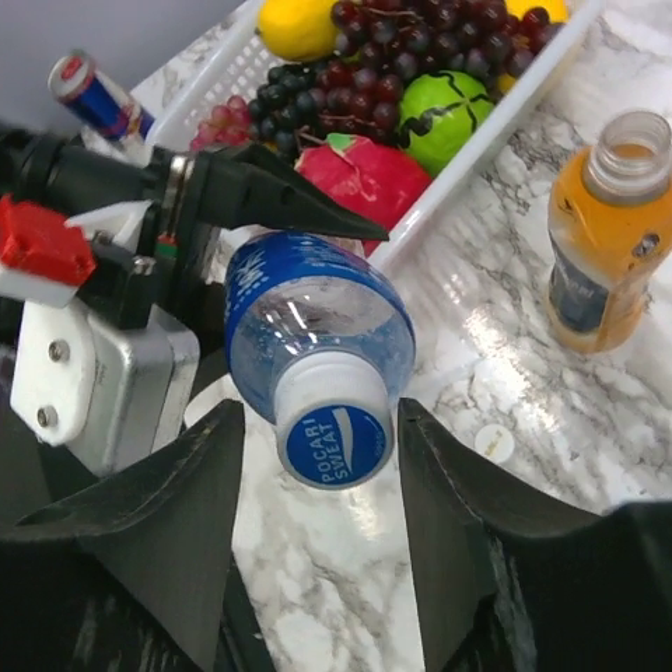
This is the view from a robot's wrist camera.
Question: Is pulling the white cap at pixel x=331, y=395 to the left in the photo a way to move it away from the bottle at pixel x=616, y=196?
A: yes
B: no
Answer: A: yes

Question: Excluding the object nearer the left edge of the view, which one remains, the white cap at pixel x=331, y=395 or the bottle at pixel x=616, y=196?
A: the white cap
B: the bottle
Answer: B: the bottle

